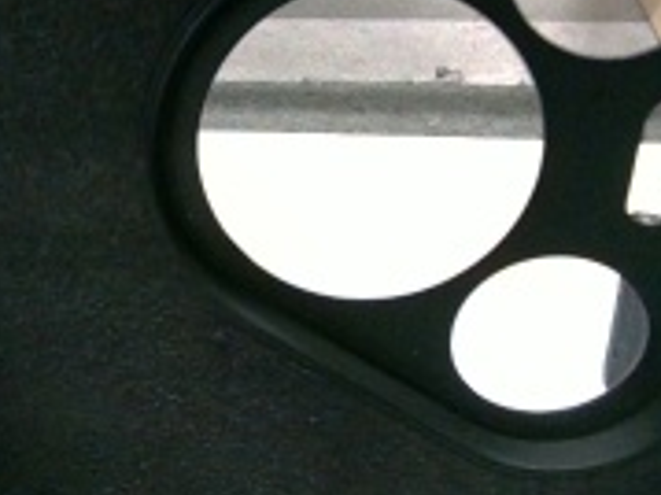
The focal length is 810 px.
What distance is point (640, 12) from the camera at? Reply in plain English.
Close to 62.6 inches.
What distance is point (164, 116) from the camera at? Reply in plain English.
Close to 2.5 inches.
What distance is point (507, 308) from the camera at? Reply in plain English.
Close to 10.3 inches.
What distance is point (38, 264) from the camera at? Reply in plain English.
Close to 2.6 inches.
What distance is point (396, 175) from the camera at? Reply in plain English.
Close to 12.5 inches.
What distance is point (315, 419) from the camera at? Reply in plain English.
Close to 3.0 inches.
